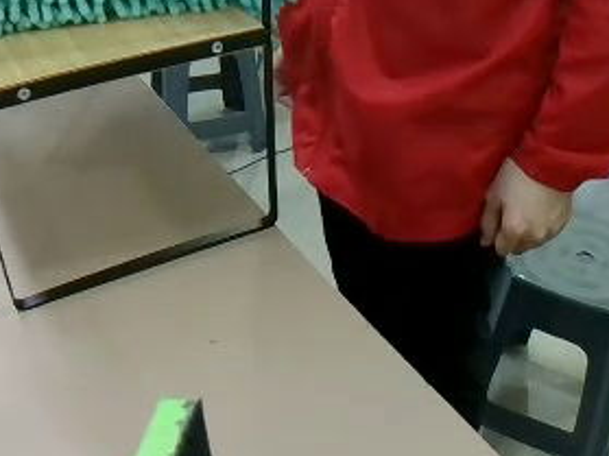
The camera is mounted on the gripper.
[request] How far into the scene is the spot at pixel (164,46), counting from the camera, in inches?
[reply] About 19.2 inches.
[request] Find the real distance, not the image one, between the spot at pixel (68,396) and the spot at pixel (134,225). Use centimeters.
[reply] About 18.1 centimeters.
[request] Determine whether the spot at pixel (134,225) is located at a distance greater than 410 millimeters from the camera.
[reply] Yes.
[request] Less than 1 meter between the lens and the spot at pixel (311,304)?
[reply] Yes.
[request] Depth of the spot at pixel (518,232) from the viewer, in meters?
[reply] About 0.651 meters.
